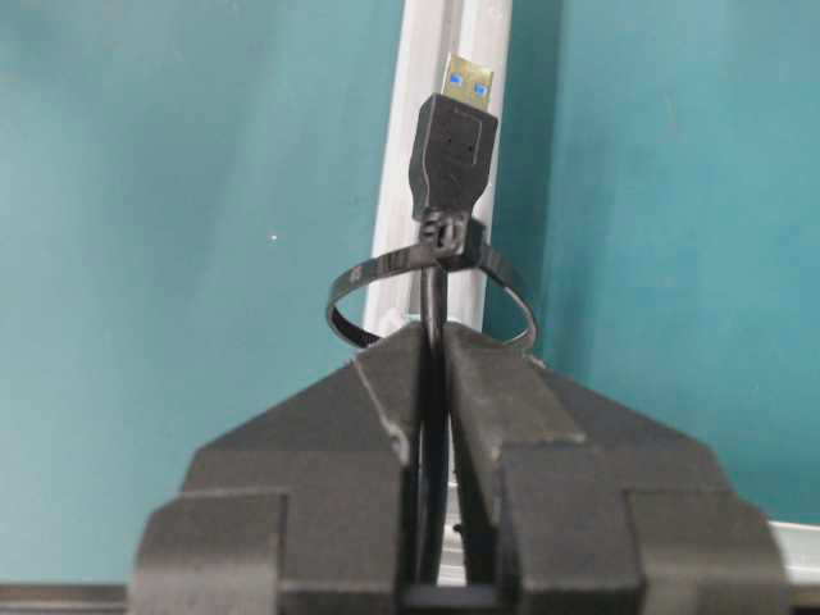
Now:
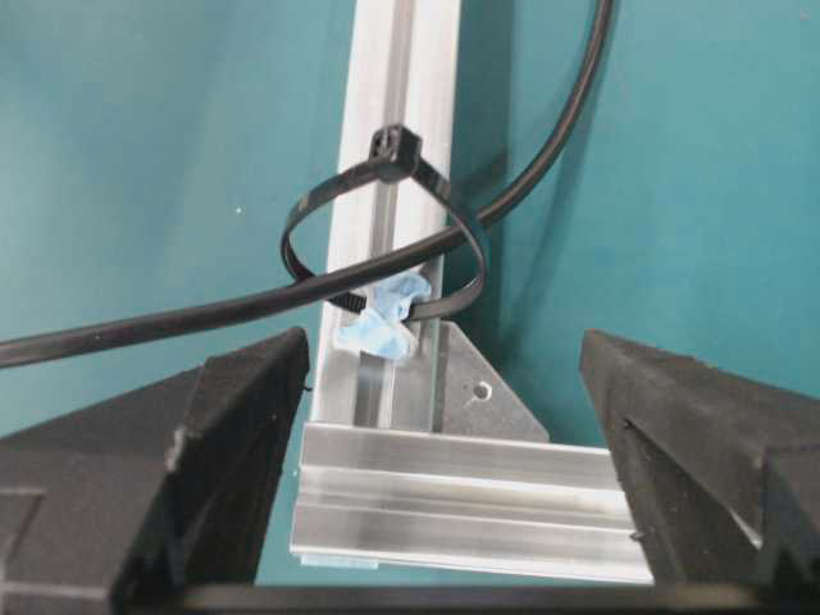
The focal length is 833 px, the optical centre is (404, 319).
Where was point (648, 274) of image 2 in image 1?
[690, 313]
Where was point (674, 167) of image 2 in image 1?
[720, 201]
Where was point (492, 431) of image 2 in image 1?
hidden
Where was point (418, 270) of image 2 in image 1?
moved
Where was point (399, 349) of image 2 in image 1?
hidden
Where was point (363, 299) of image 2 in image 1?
hidden
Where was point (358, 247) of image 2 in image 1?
[400, 289]
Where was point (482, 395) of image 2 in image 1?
hidden
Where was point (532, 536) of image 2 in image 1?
hidden
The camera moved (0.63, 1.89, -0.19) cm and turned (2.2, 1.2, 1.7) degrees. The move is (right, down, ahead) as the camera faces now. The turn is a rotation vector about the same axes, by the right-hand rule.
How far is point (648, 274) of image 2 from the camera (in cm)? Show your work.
Match in image 1: (690, 313)
Lens distortion: small
Corrected for the turn = (690, 313) rotated by (-2.2, -1.2, -1.7) degrees = (671, 337)
Disparity in y = 337 - 274 = 63 px
Pixels from centre = 337 - 319 = 18 px
Depth = (focal length · move down - pixels from centre · move ahead) / disparity = (833 · 1.89 - 18 · (-0.19)) / 63 = (1574.37 - (-3.42)) / 63 = 1577.79 / 63 = 25.0 cm
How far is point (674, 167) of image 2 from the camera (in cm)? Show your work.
Match in image 1: (720, 201)
Lens distortion: small
Corrected for the turn = (720, 201) rotated by (-2.2, -1.2, -1.7) degrees = (696, 225)
Disparity in y = 225 - 167 = 58 px
Pixels from centre = 225 - 319 = -94 px
Depth = (focal length · move down - pixels from centre · move ahead) / disparity = (833 · 1.89 - (-94) · (-0.19)) / 58 = (1574.37 - 17.86) / 58 = 1556.51 / 58 = 26.8 cm
